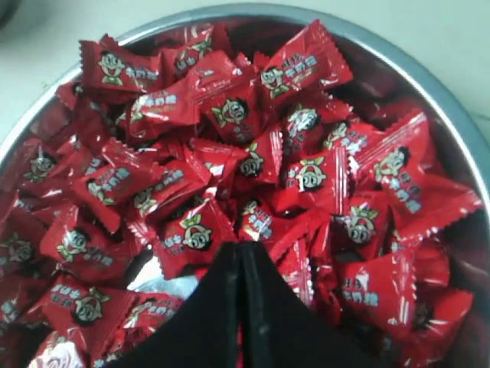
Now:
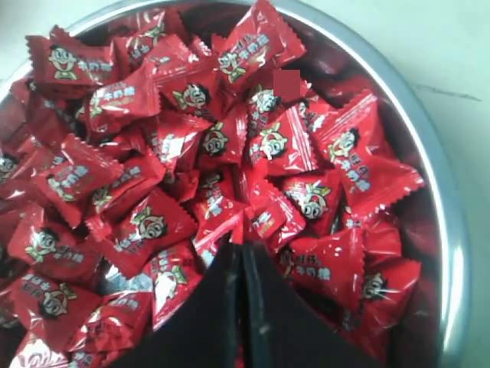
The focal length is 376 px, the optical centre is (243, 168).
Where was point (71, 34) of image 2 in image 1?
[119, 44]
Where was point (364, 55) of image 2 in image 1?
[416, 73]
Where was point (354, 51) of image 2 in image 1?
[406, 69]
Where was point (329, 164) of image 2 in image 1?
[376, 185]
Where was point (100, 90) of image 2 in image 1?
[143, 96]
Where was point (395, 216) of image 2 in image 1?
[446, 243]
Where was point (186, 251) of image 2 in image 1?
hidden
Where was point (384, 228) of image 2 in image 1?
[433, 256]
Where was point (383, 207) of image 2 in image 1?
[435, 230]
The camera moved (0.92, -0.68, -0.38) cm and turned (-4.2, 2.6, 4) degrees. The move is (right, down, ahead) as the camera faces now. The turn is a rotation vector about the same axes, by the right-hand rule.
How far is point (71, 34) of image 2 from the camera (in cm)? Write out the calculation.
In image 1: (119, 44)
Lens distortion: small
With the camera's turn undone = (119, 44) rotated by (4.2, -2.6, -4) degrees = (86, 20)
Shift in x = 86 - 71 = 15 px
Pixels from centre = 86 - 243 = -157 px
Depth = (focal length * move right - pixels from centre * move ahead) / shift = (376 * 0.92 - (-157) * (-0.38)) / 15 = (345.92 - 59.66) / 15 = 286.26 / 15 = 19.1 cm
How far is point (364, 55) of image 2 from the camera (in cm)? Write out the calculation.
In image 1: (416, 73)
Lens distortion: small
With the camera's turn undone = (416, 73) rotated by (4.2, -2.6, -4) degrees = (391, 34)
Shift in x = 391 - 364 = 27 px
Pixels from centre = 391 - 243 = 148 px
Depth = (focal length * move right - pixels from centre * move ahead) / shift = (376 * 0.92 - 148 * (-0.38)) / 27 = (345.92 - (-56.24)) / 27 = 402.16 / 27 = 14.9 cm
